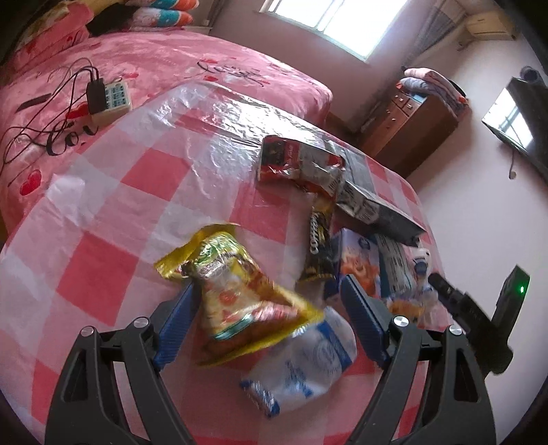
[request] Work out how far the crinkled yellow foil snack wrapper located at (239, 291) is from the camera's viewpoint. Use a full sentence.
[reply] Along the camera's viewing axis, the crinkled yellow foil snack wrapper located at (239, 291) is 11.9 centimetres out.
[request] I need the actual distance from the surface at (290, 204) to the crinkled yellow foil snack wrapper located at (239, 291), not the on-screen one. Use a full sentence.
[reply] The direct distance between the surface at (290, 204) and the crinkled yellow foil snack wrapper located at (239, 291) works out to 12.6 centimetres.
[request] Would you say the surface at (204, 195) lies more than 40 centimetres from where the camera is?
[reply] Nope.
[request] When you look at this picture and think about how far things are from the camera, which would you say is nearer, the surface at (148, 230) or the surface at (403, 268)? Use a full sentence.
[reply] In this photo, of the surface at (148, 230) and the surface at (403, 268), the one closer to the camera is the surface at (148, 230).
[request] Is it the case that the surface at (195, 302) lies farther from the camera than the surface at (279, 214)?
[reply] Nope.
[request] Looking at this photo, what's the depth of the surface at (290, 204)? Use a full sentence.
[reply] Looking through the camera, the surface at (290, 204) is about 22.2 centimetres away.
